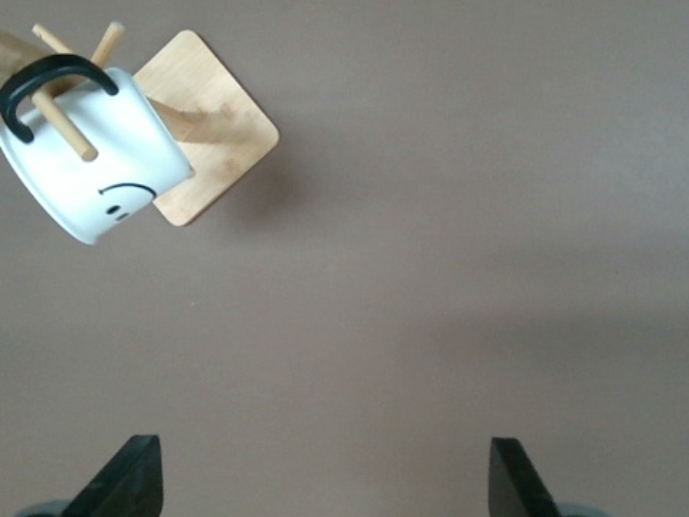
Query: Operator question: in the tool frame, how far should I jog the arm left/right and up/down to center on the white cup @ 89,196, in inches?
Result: The gripper should go 6.3 inches left and 3.3 inches up.
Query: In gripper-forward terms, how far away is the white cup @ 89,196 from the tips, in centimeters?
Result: Around 18.9 centimeters forward.
